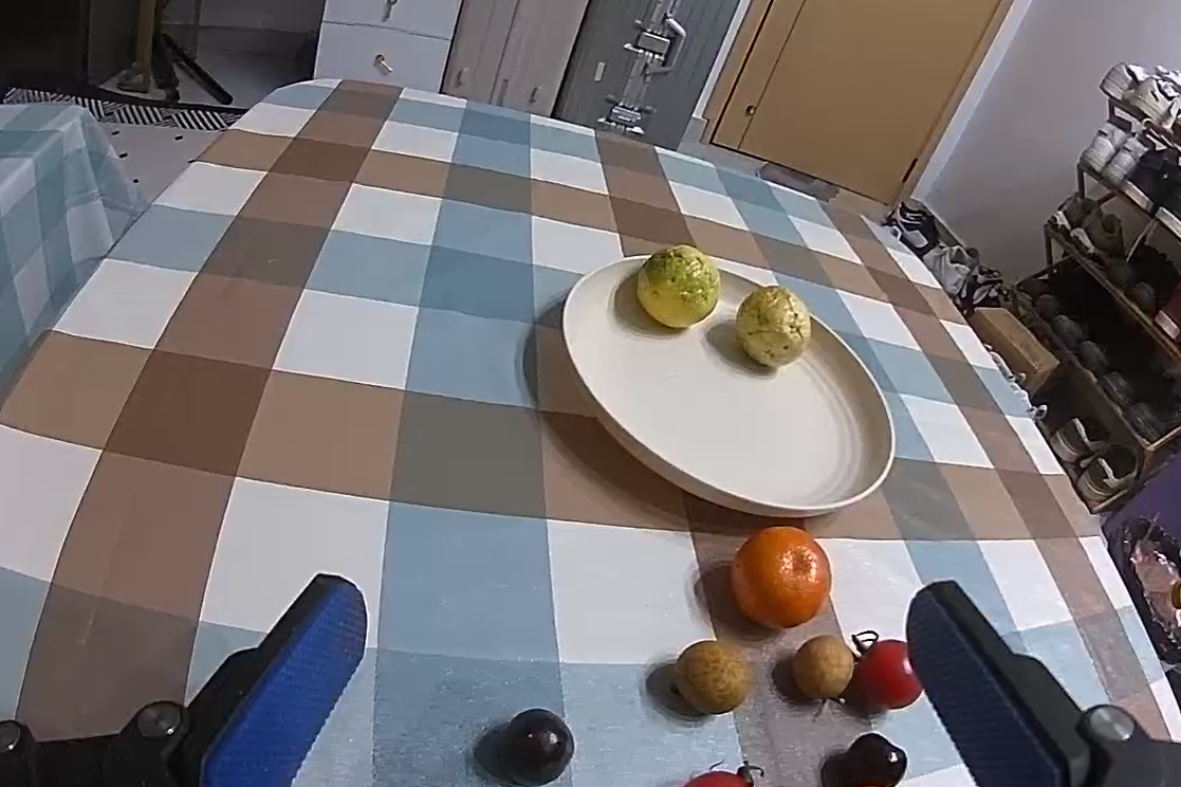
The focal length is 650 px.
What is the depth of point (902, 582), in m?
0.366
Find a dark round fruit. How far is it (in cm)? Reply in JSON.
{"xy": [536, 745], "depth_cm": 21.0}
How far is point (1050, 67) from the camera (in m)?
2.139
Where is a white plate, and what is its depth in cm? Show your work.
Pixel: (795, 439)
Opposite edges: (566, 301), (883, 477)
Size in the image = √((883 - 566)² + (477 - 301)²) = 363 px
Actual size ≈ 23.2 cm
Depth = focal length × actual size / size in the image = 650 × 23.2 / 363 = 41.5 cm
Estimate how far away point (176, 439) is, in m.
0.265
